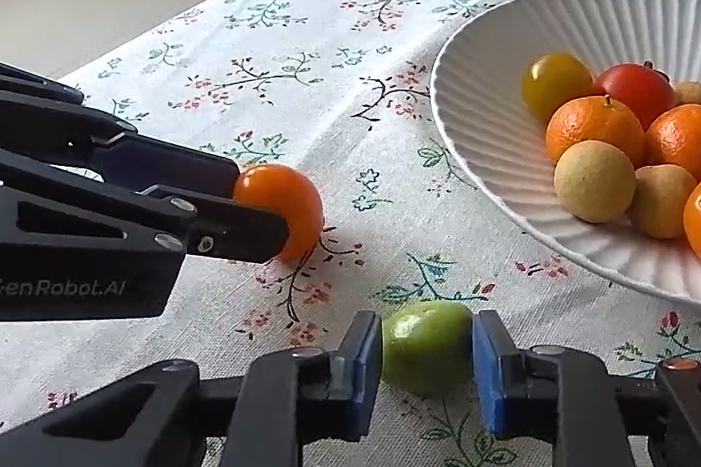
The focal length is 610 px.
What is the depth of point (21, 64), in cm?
100.9
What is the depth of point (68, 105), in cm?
16.5
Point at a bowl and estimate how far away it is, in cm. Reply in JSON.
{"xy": [472, 137], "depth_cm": 20.9}
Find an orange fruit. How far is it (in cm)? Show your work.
Location: (294, 202)
Opposite edges: (254, 165), (314, 248)
Size in pixels = √((314 − 254)² + (248 − 165)²) = 102 px
Actual size ≈ 3.5 cm
Depth = focal length × actual size / size in pixels = 610 × 3.5 / 102 = 20.9 cm
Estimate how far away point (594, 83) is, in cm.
23.2
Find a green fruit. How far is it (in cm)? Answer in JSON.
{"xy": [427, 348], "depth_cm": 16.3}
